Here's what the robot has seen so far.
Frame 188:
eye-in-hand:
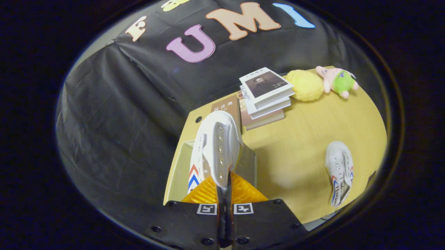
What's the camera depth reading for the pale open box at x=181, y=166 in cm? 32.0
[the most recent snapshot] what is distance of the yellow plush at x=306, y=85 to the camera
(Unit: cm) 31.9
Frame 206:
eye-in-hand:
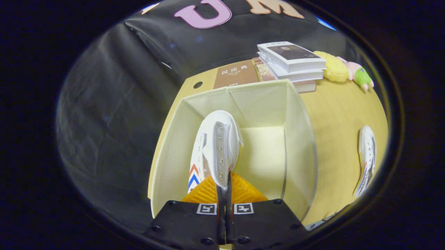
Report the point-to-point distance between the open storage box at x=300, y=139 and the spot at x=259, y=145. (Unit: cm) 13.2
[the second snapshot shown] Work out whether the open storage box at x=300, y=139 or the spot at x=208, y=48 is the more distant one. spot at x=208, y=48
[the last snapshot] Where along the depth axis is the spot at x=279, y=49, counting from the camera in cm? 27.7
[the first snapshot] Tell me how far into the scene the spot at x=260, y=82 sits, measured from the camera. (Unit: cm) 43.6
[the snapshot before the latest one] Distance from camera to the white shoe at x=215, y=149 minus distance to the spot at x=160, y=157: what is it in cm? -64.7
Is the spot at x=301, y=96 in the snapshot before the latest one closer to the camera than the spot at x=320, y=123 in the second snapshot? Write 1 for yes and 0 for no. 0
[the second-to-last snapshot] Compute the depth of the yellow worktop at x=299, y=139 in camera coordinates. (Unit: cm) 32.7
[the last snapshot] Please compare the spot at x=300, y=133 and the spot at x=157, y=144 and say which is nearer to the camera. spot at x=300, y=133
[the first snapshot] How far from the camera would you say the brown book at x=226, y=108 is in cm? 57.6
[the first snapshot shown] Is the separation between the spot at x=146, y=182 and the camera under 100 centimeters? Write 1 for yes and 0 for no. 1
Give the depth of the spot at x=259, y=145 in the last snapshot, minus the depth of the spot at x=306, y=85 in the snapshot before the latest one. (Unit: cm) -6.4
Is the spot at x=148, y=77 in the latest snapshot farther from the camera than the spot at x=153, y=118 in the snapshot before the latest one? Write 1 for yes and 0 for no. 0
